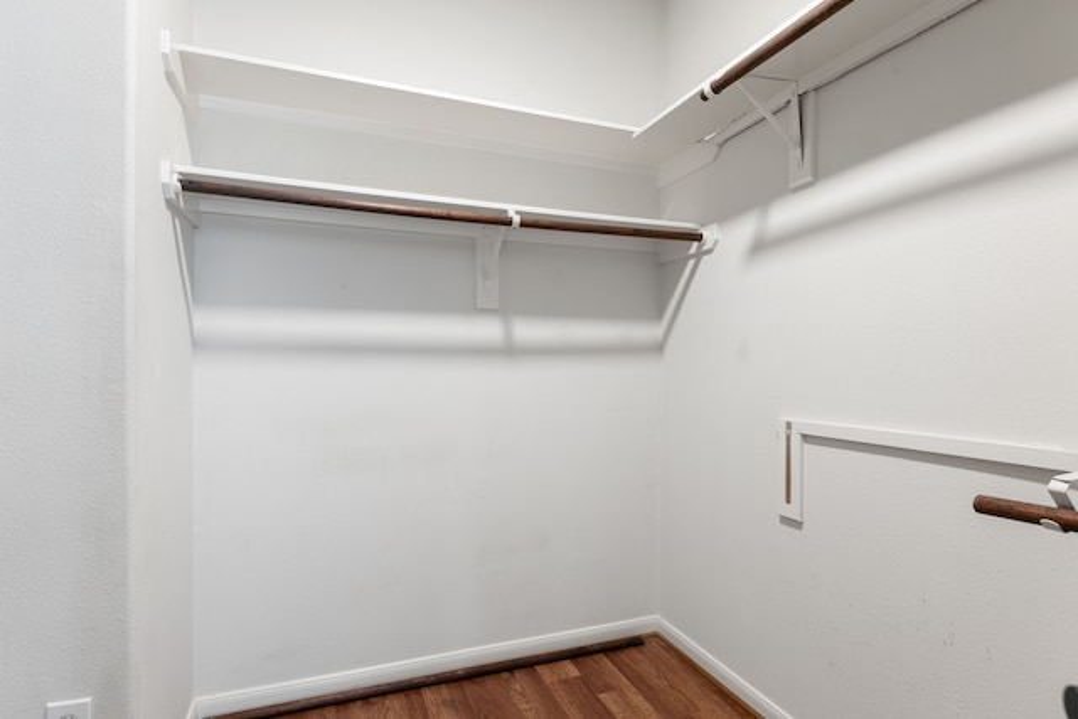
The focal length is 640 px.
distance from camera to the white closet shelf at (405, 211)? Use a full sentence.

The white closet shelf at (405, 211) is at a depth of 1.96m.

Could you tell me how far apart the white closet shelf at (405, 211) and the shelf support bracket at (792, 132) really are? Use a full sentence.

A string stretched from the white closet shelf at (405, 211) to the shelf support bracket at (792, 132) would measure 1.19m.

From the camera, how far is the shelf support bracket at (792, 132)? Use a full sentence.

The camera's distance to the shelf support bracket at (792, 132) comes out to 1.91m.

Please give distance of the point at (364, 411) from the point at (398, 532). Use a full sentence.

The point at (398, 532) lies at a distance from the point at (364, 411) of about 0.44m.

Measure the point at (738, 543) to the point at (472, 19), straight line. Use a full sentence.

As the crow flies, the point at (738, 543) to the point at (472, 19) is 2.09m.

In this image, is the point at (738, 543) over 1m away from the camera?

Yep.

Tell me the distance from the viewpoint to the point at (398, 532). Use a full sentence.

The camera is separated from the point at (398, 532) by 2.24m.

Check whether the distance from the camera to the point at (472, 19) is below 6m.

Yep.

